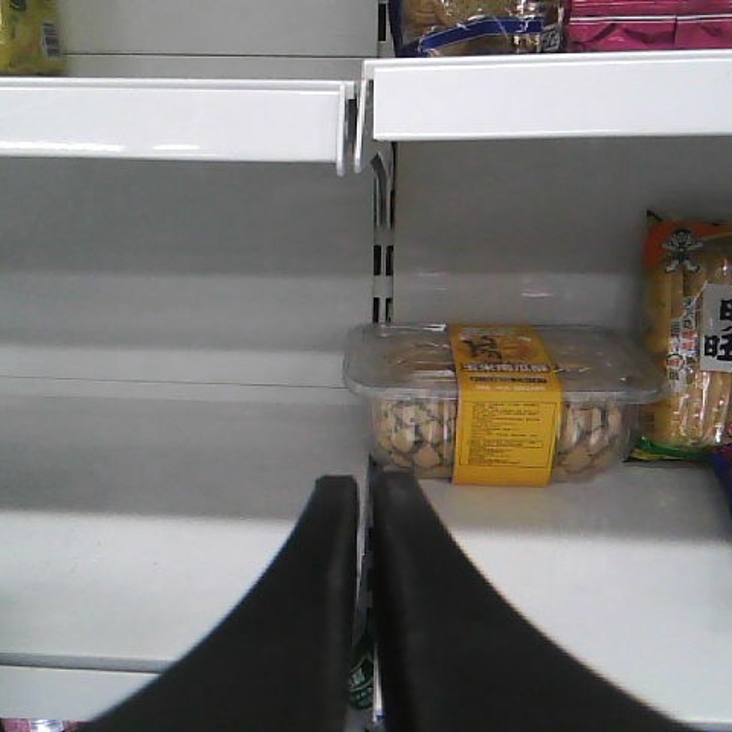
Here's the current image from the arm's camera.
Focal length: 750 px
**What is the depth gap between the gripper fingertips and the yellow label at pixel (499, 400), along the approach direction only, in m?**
0.380 m

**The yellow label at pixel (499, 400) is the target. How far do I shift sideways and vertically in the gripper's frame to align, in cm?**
9.9 cm to the right / 15.6 cm down

